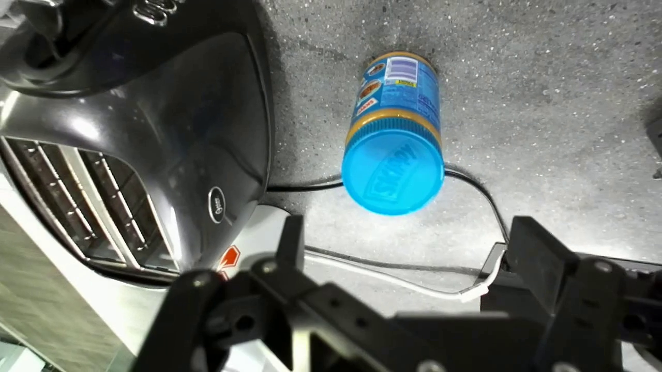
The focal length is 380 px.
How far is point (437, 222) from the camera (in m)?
0.490
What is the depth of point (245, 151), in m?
0.350
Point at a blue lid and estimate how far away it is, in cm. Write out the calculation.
Pixel: (394, 160)
Edge pixels: (342, 166), (443, 166)
Apparent size = 443 − 342 = 101 px
Physical size ≈ 7.1 cm
Depth = focal length × physical size / apparent size = 380 × 7.1 / 101 = 26.7 cm
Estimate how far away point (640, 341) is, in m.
0.114
